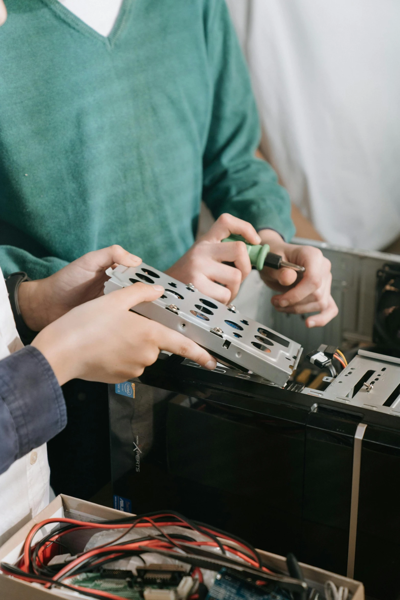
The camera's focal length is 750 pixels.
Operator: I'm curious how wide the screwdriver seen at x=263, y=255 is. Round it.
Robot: Maybe 3 centimeters.
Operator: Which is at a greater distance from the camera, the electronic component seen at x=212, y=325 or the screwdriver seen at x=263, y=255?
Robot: The screwdriver is further away.
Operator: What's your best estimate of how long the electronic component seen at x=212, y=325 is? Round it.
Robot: close to 17 centimeters
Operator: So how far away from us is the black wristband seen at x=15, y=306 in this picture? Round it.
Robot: I'd estimate 75 centimeters.
